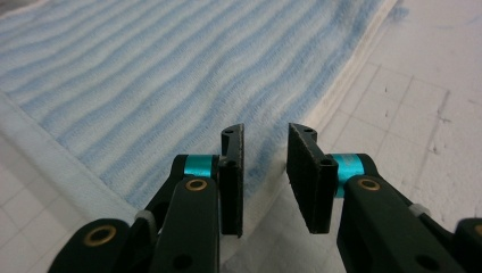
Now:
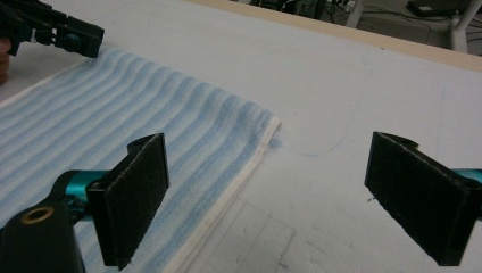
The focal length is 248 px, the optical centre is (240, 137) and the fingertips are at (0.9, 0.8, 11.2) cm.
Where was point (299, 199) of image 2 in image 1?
[444, 64]
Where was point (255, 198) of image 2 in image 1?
[389, 63]
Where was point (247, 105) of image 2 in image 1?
out of view
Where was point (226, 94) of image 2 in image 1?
out of view
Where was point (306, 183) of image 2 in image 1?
[448, 51]
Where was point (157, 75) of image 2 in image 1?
out of view
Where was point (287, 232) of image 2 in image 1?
[439, 92]
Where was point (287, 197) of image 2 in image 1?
[428, 62]
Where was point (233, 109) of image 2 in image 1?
out of view
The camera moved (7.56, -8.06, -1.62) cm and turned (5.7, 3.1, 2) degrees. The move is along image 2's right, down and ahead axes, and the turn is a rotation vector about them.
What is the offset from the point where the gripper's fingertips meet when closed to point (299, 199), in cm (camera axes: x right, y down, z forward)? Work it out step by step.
In image 1: (444, 64)
Lens distortion: small
Corrected for the turn = (444, 64) rotated by (-5.7, -3.1, -2) degrees = (416, 86)
Parallax in x = 416 - 299 = 117 px
Pixels from centre = 416 - 240 = 176 px
Depth = (focal length * move right - pixels from centre * move ahead) / parallax = (248 * 7.56 - 176 * (-1.62)) / 117 = (1874.88 - (-285.12)) / 117 = 2160 / 117 = 18.5 cm
Right of the camera = (x - centre x) * depth / focal length = (299 - 240) * 18.5 / 248 = 4.4 cm
Down from the camera = (y - centre y) * depth / focal length = (199 - 137) * 18.5 / 248 = 4.6 cm
From the fingertips = (right, down, depth) - fingertips = (4.4, 4.6, 18.5) - (0.9, 0.8, 11.2) = (3.5, 3.8, 7.3) cm
Between the fingers? no
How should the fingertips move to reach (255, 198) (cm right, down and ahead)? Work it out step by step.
In image 1: (389, 63)
Lens distortion: small
Corrected for the turn = (389, 63) rotated by (-5.7, -3.1, -2) degrees = (366, 86)
Parallax in y = 86 - 198 = -112 px
Pixels from centre = 86 - 137 = -51 px
Depth = (focal length * move down - pixels from centre * move ahead) / parallax = (248 * (-8.06) - (-51) * (-1.62)) / (-112) = (-1998.88 - 82.62) / (-112) = -2081.5 / (-112) = 18.6 cm
Right of the camera = (x - centre x) * depth / focal length = (255 - 240) * 18.6 / 248 = 1.1 cm
Down from the camera = (y - centre y) * depth / focal length = (198 - 137) * 18.6 / 248 = 4.6 cm
From the fingertips = (right, down, depth) - fingertips = (1.1, 4.6, 18.6) - (0.9, 0.8, 11.2) = (0.2, 3.8, 7.4) cm
Between the fingers? no
